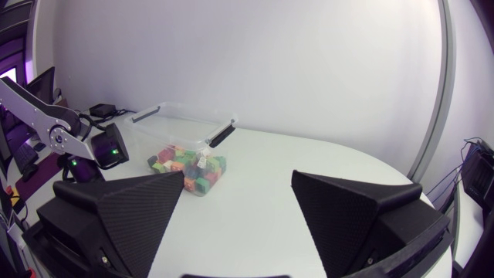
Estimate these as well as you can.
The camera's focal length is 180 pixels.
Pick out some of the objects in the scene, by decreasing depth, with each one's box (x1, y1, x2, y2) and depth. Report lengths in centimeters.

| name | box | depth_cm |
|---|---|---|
| black power adapter | [90, 103, 116, 118] | 87.9 |
| colorful toy block | [152, 162, 165, 174] | 45.0 |
| colorful toy block | [204, 173, 218, 187] | 43.7 |
| colorful toy block | [207, 158, 220, 172] | 42.5 |
| colorful toy block | [184, 178, 196, 192] | 41.2 |
| colorful toy block | [195, 178, 210, 195] | 40.4 |
| colorful toy block | [171, 161, 184, 171] | 39.7 |
| colorful toy block | [157, 148, 174, 164] | 39.3 |
| colorful toy block | [184, 167, 200, 180] | 38.5 |
| clear plastic container | [124, 102, 238, 196] | 33.9 |

